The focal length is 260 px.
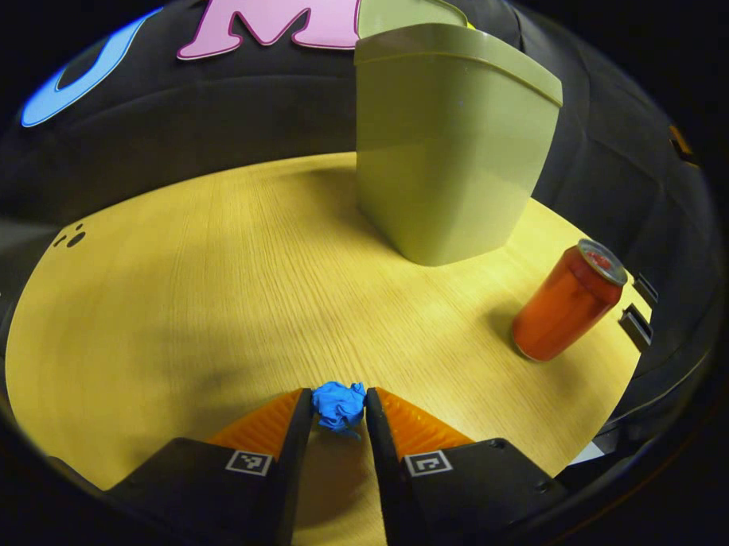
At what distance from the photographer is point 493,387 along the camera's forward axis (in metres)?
0.16

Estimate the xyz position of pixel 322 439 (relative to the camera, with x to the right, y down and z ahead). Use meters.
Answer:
(-0.022, 0.114, 0.122)

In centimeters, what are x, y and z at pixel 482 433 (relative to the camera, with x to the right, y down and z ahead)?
(9.0, 12.8, 13.4)

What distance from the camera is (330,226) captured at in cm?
30.3

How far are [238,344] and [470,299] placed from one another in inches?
8.41

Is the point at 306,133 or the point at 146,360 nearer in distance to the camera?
the point at 146,360

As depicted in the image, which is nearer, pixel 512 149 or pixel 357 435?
pixel 357 435

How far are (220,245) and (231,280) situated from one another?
0.07 meters

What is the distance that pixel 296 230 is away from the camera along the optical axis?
29.0 centimetres

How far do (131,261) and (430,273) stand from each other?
357 millimetres

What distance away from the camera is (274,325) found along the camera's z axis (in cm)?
19.0

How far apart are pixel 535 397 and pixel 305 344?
7.92 inches

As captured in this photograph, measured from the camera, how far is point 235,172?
42.5 centimetres

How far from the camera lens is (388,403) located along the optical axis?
116 mm

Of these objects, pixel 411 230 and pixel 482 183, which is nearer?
pixel 482 183

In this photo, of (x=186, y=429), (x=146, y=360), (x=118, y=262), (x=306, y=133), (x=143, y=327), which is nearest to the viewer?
(x=186, y=429)

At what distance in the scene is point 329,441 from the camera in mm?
121

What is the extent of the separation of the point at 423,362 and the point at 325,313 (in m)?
0.09

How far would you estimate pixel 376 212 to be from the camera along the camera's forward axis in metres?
0.29

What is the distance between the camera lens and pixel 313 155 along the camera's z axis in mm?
511

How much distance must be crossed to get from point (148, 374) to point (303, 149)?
20.96 inches

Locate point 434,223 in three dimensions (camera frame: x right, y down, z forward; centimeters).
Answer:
(6.4, -5.0, 22.0)

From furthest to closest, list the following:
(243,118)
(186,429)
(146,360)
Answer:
(243,118) > (146,360) > (186,429)
